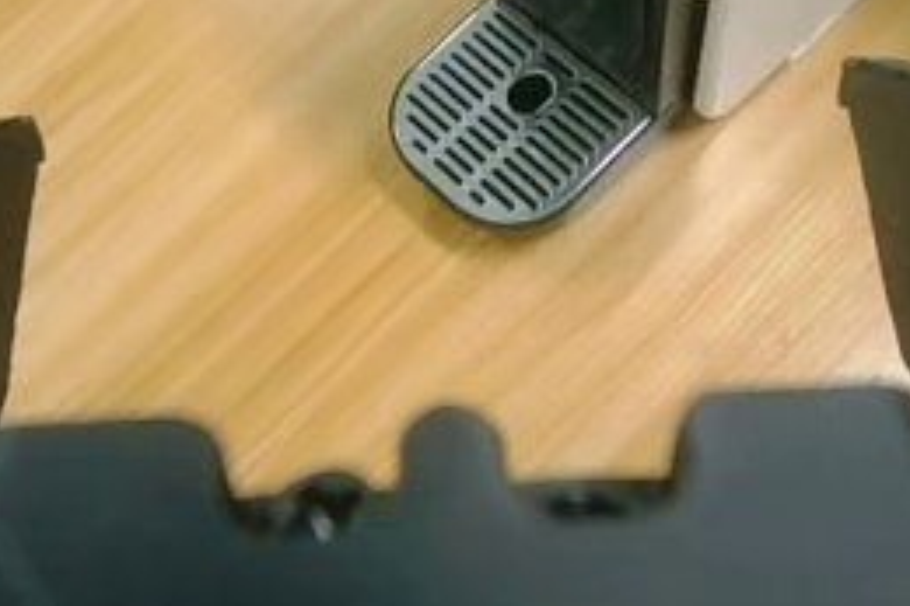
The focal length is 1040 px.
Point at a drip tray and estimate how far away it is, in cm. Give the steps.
Position in the image: (505, 124)
Opposite edges: (425, 57), (586, 188)
Size in pixels = √((586 − 425)² + (188 − 57)²) = 208 px
Real size ≈ 8.2 cm
Distance from the camera = focal length × real size / size in pixels = 1040 × 8.2 / 208 = 41.0 cm
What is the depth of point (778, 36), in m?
0.373
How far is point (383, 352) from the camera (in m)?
0.386
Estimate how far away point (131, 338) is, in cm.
40.2
